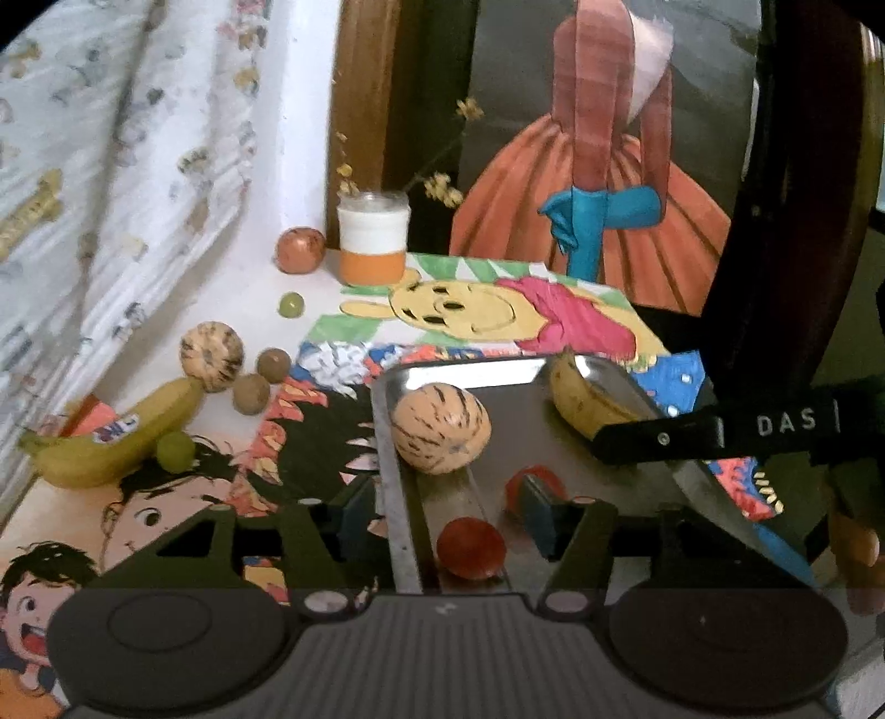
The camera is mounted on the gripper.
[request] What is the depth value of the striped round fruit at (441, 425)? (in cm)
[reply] 21.5 cm
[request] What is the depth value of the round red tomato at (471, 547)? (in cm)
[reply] 17.4 cm
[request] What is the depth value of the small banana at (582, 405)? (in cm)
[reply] 26.7 cm
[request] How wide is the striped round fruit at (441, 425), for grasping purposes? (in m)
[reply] 0.053 m
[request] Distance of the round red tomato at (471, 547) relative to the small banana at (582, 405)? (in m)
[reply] 0.136 m
